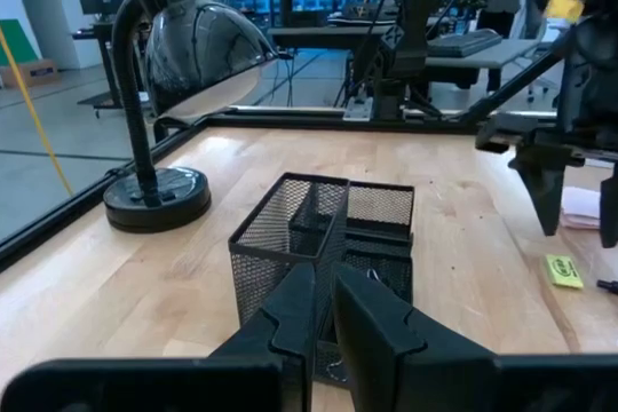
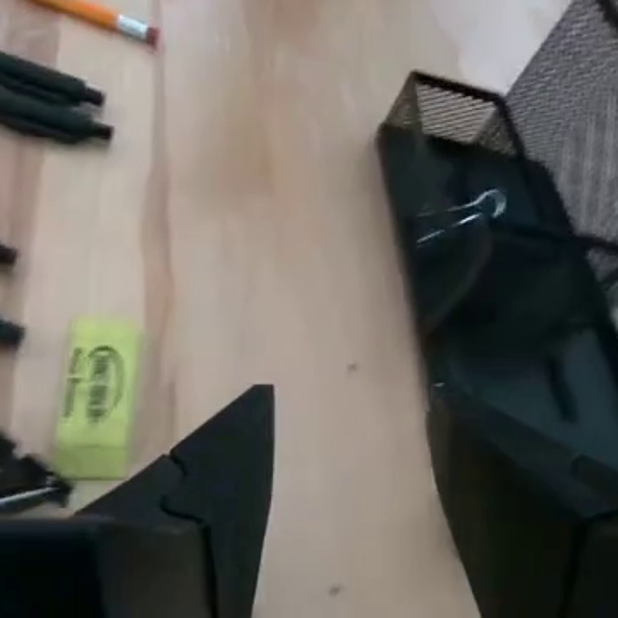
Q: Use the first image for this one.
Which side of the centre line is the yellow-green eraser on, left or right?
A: right
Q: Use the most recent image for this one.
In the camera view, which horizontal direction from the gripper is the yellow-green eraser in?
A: left
